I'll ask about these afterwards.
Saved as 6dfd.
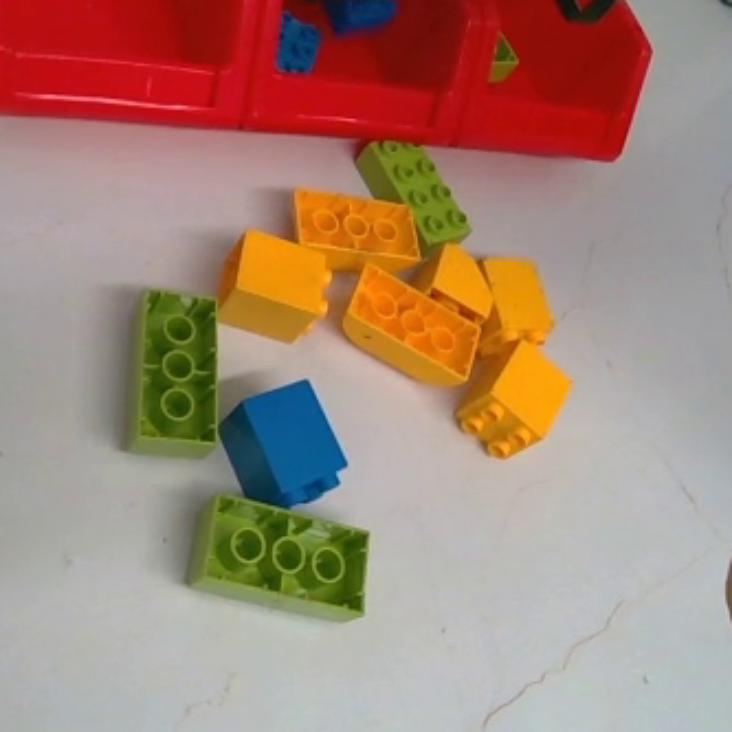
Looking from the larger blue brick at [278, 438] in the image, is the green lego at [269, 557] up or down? down
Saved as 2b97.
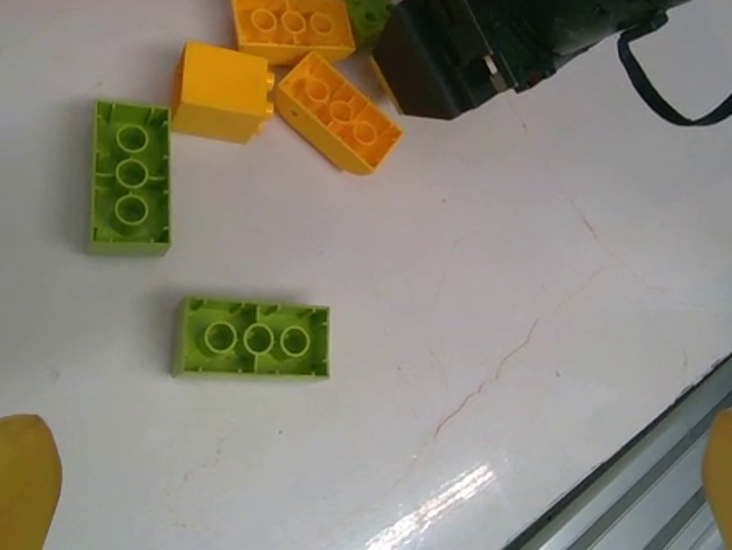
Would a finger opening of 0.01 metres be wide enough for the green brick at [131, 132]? no
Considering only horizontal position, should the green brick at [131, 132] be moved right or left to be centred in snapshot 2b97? right
